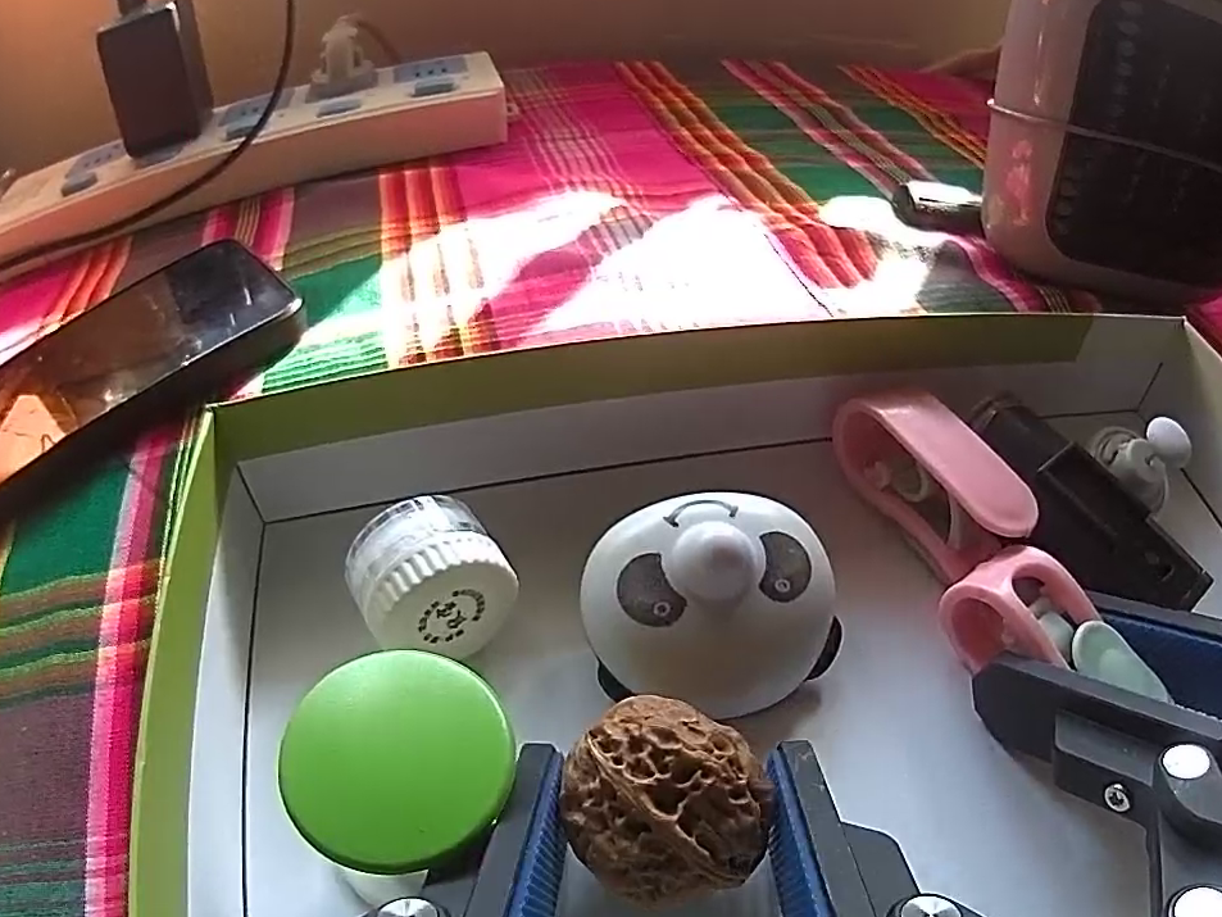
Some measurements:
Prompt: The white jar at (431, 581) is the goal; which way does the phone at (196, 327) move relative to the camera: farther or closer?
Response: Closer.

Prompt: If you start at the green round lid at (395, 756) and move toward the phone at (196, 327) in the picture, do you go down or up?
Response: Up.

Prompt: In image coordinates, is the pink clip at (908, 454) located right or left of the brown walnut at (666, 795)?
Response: Right.

